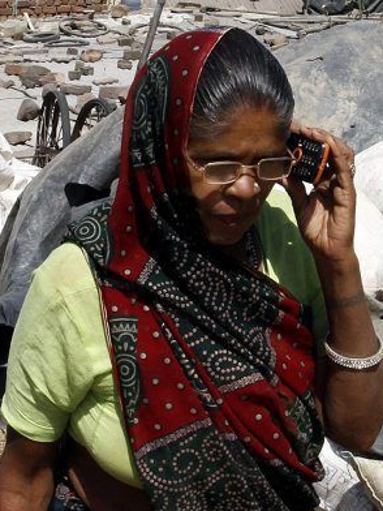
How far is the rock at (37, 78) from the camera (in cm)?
835.2
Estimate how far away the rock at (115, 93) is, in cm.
725.0
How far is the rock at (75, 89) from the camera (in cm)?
765.2
